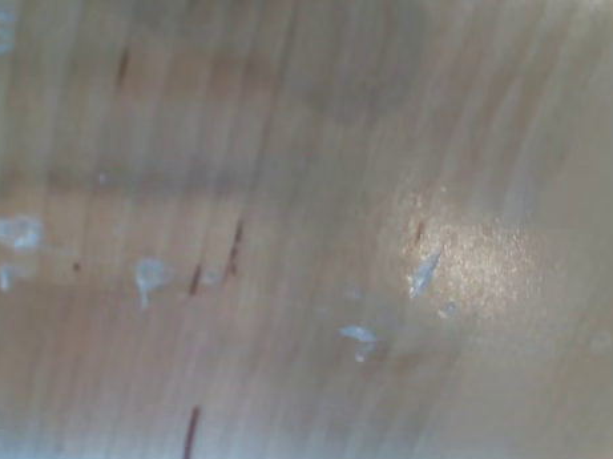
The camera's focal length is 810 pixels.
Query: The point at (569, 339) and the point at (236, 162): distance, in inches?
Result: Around 3 in
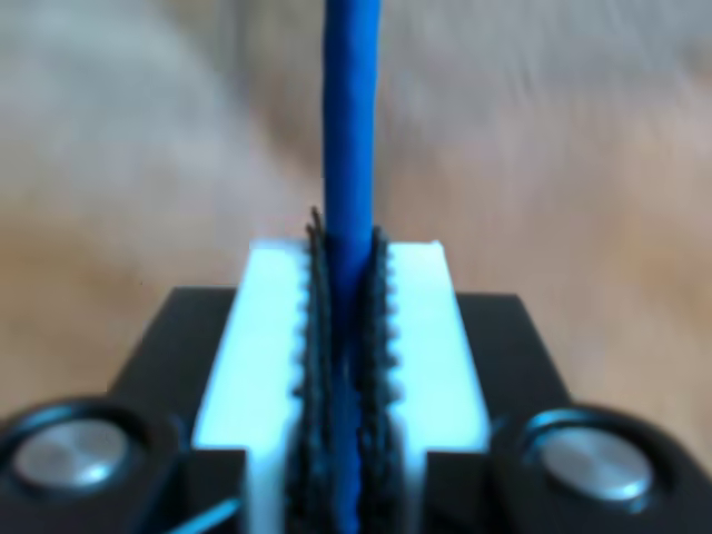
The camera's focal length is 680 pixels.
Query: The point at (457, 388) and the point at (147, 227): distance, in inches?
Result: Around 6 in
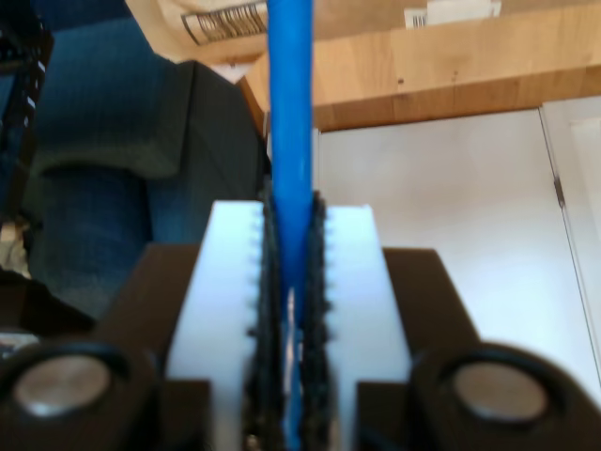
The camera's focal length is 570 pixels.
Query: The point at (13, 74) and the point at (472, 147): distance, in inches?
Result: Around 62 in
